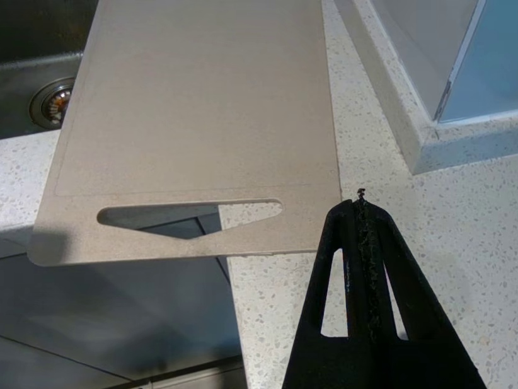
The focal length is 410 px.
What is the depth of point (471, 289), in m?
0.316
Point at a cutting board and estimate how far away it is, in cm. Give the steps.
Location: (198, 127)
Edge pixels: (60, 133), (332, 119)
Apparent span = sqrt((332 - 60)^2 + (133 - 119)^2) = 272 px
Actual span ≈ 25.5 cm
Distance = focal length * actual span / apparent span = 410 * 25.5 / 272 = 38.4 cm
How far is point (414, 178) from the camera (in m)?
0.364
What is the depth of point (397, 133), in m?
0.372
